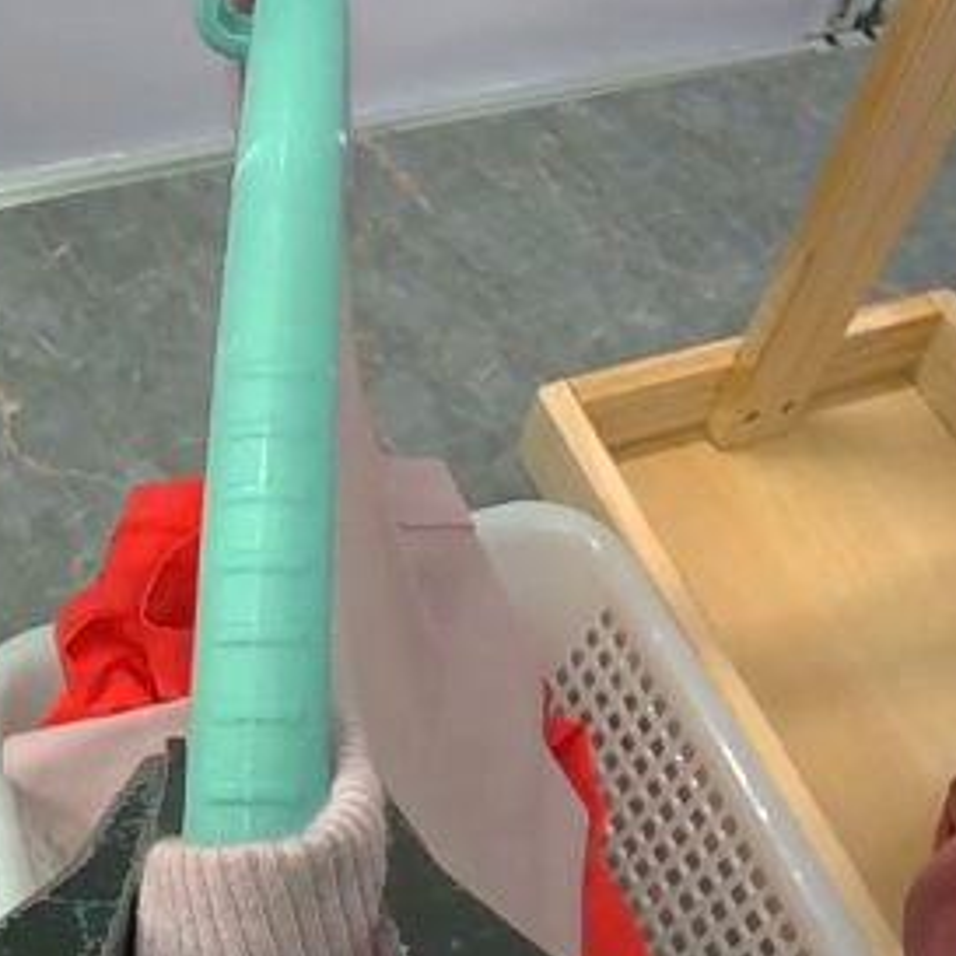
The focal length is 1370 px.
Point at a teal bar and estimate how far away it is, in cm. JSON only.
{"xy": [271, 439], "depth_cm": 11.3}
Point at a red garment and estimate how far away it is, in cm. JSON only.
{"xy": [124, 632], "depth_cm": 46.8}
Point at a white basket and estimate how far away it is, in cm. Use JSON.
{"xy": [754, 940], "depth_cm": 48.3}
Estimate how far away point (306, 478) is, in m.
0.113
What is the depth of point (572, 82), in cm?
89.7
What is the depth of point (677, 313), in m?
0.754
